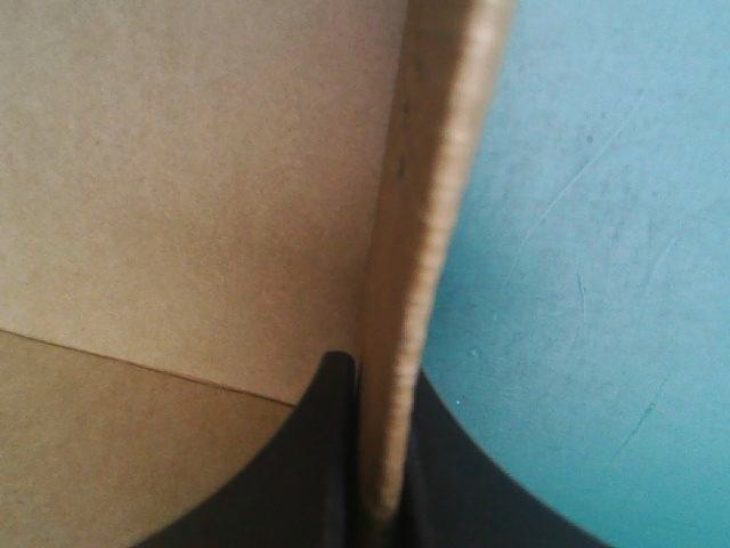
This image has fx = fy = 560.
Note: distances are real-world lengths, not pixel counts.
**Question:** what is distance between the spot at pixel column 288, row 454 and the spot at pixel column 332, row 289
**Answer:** Taking depth into account, the spot at pixel column 288, row 454 and the spot at pixel column 332, row 289 are 0.085 m apart.

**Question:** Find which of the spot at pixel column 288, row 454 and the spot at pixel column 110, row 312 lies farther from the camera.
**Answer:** Of the spot at pixel column 288, row 454 and the spot at pixel column 110, row 312, the more distant from the viewpoint is the spot at pixel column 110, row 312.

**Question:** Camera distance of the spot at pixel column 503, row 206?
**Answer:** The picture puts the spot at pixel column 503, row 206 at a depth of 0.211 m.

